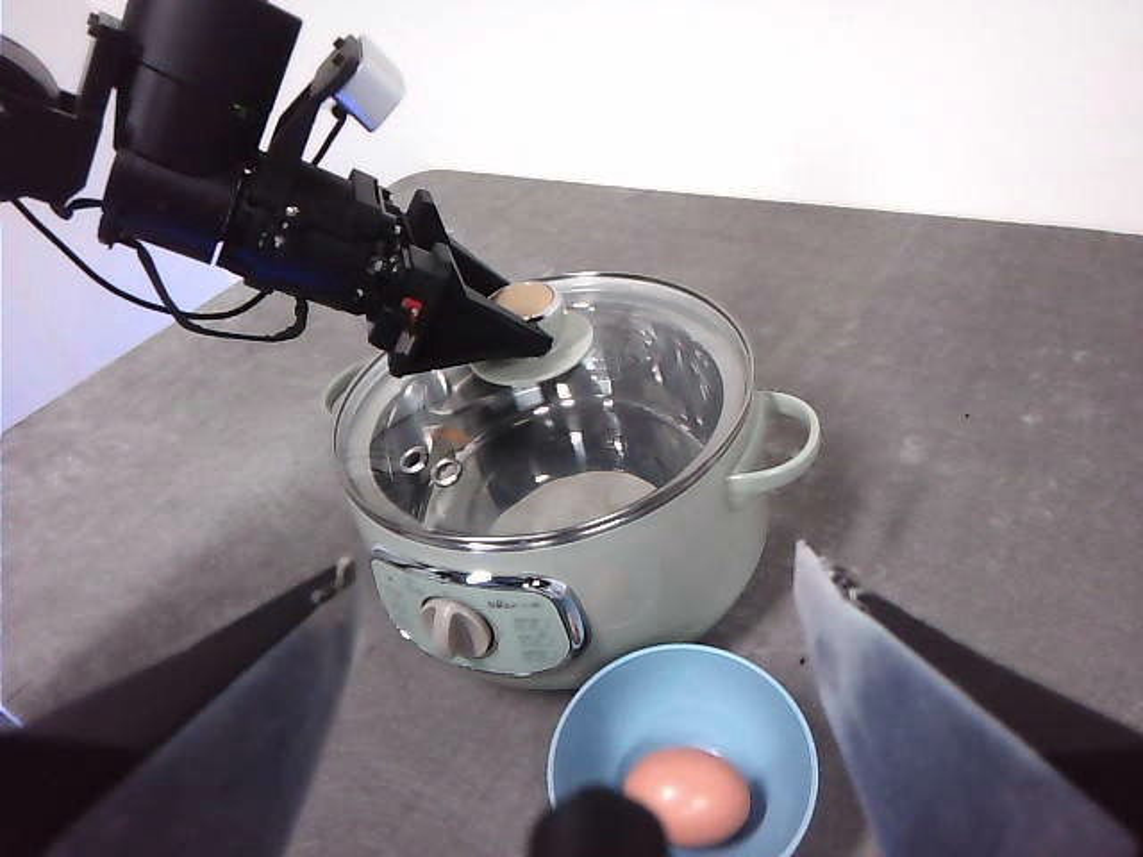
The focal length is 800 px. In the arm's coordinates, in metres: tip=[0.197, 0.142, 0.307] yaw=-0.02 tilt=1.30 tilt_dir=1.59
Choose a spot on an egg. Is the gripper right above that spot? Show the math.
Egg: at (697, 793)
Going straight down, the gripper lands at: (620, 777)
Error right in the picture ≈ 0.020 m
Error up in the picture ≈ 0.101 m
Picture right, in the arm's axes = (cos(yaw), sin(yaw)) = (cos(-0.02), sin(-0.02)) = (1.000, -0.020)
Picture up, in the arm's axes = (-sin(yaw), cos(yaw)) = (0.020, 1.000)
Move = error right * picture right + error up * picture up = 0.020 * (1.000, -0.020) + 0.101 * (0.020, 1.000) = (0.022, 0.101) m
New position = tip + move = (0.197, 0.142) + (0.022, 0.101) = (0.219, 0.243) m
Distance to move = sqrt(0.022^2 + 0.101^2) = 0.103 m
Lined up (within 0.02 m)? 0.103 >= 0.02, so no
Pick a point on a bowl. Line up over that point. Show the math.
Bowl: at (681, 695)
Going straight down, the gripper lands at: (620, 777)
Error right in the picture ≈ 0.017 m
Error up in the picture ≈ 0.155 m
Picture right, in the arm's axes = (cos(yaw), sin(yaw)) = (cos(-0.02), sin(-0.02)) = (1.000, -0.020)
Picture up, in the arm's axes = (-sin(yaw), cos(yaw)) = (0.020, 1.000)
Move = error right * picture right + error up * picture up = 0.017 * (1.000, -0.020) + 0.155 * (0.020, 1.000) = (0.020, 0.155) m
New position = tip + move = (0.197, 0.142) + (0.020, 0.155) = (0.217, 0.297) m
Distance to move = sqrt(0.020^2 + 0.155^2) = 0.156 m
Lined up already (within 0.02 m)? 0.156 >= 0.02, so no
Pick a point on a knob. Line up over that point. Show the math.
Knob: at (458, 629)
Going straight down, the gripper lands at: (620, 777)
Error right in the picture ≈ -0.088 m
Error up in the picture ≈ 0.163 m
Picture right, in the arm's axes = (cos(yaw), sin(yaw)) = (cos(-0.02), sin(-0.02)) = (1.000, -0.020)
Picture up, in the arm's axes = (-sin(yaw), cos(yaw)) = (0.020, 1.000)
Move = error right * picture right + error up * picture up = -0.088 * (1.000, -0.020) + 0.163 * (0.020, 1.000) = (-0.085, 0.165) m
New position = tip + move = (0.197, 0.142) + (-0.085, 0.165) = (0.112, 0.307) m
Distance to move = sqrt((-0.085)^2 + 0.165^2) = 0.186 m
Lined up already (within 0.02 m)? 0.186 >= 0.02, so no
